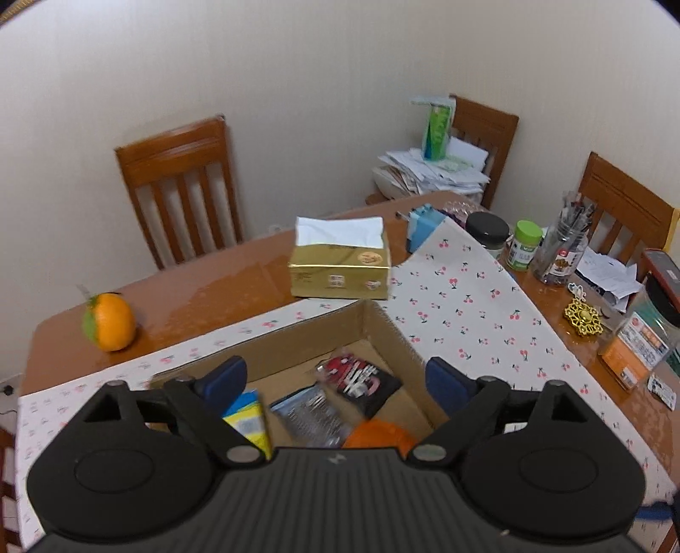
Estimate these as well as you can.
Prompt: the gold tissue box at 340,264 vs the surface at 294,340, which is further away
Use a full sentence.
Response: Of the gold tissue box at 340,264 and the surface at 294,340, the camera is farther from the gold tissue box at 340,264.

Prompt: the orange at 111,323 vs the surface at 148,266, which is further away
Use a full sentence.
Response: Of the orange at 111,323 and the surface at 148,266, the camera is farther from the surface at 148,266.

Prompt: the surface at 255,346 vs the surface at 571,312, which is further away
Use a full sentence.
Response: Of the surface at 255,346 and the surface at 571,312, the camera is farther from the surface at 571,312.

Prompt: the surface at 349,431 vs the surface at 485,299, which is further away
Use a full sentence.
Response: Of the surface at 349,431 and the surface at 485,299, the camera is farther from the surface at 485,299.

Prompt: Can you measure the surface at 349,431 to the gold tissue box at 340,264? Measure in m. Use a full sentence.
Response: The real-world distance between the surface at 349,431 and the gold tissue box at 340,264 is approximately 0.209 m.

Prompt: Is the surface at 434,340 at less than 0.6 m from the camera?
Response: yes

